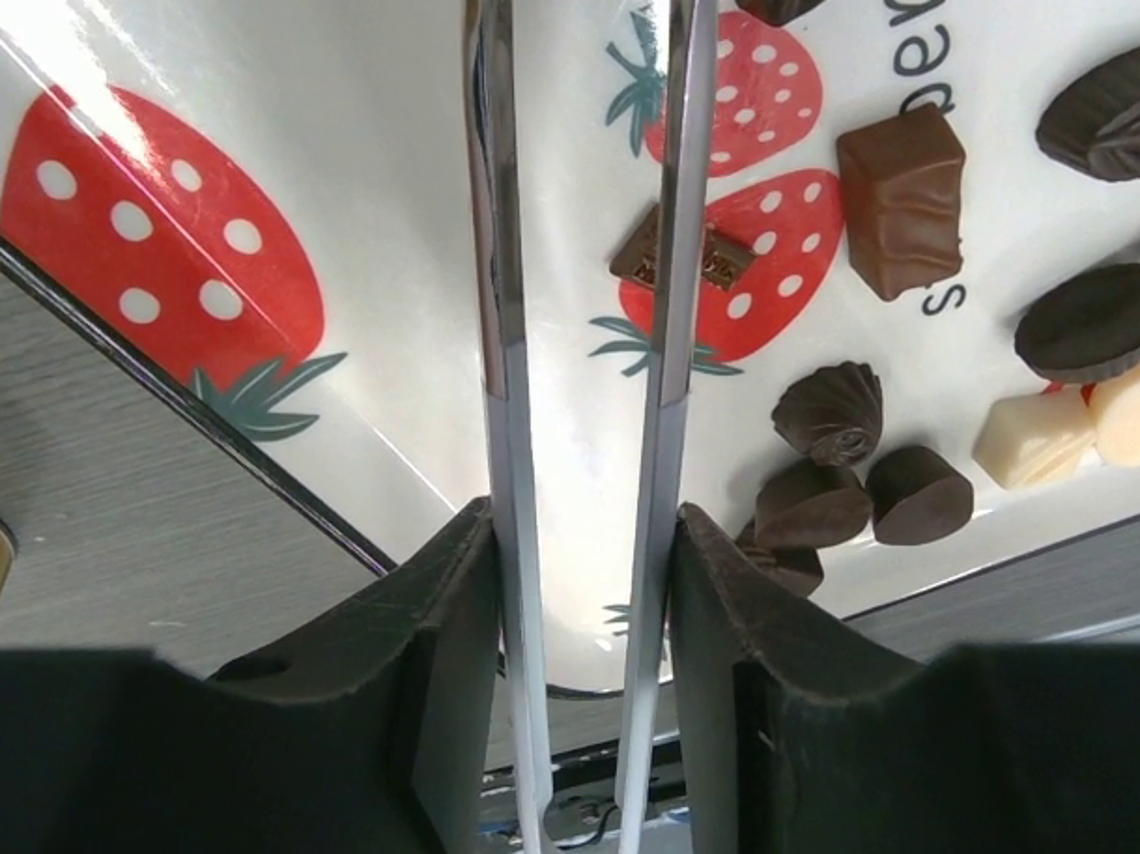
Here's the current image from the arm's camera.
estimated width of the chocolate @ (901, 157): 0.9 inches
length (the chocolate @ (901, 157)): 1.4 inches
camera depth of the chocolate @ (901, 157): 6.1 inches
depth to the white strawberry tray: 6.0 inches
